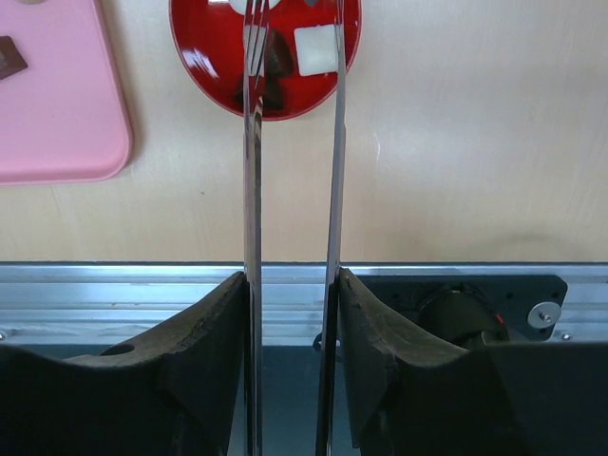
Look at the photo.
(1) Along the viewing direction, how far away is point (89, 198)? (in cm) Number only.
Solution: 29.6
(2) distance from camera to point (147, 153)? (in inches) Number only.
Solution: 11.0
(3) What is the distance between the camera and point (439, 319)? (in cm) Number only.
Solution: 29.4
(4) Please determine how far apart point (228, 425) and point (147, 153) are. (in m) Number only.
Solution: 0.234
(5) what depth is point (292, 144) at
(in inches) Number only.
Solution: 10.9
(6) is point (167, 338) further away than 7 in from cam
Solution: No.
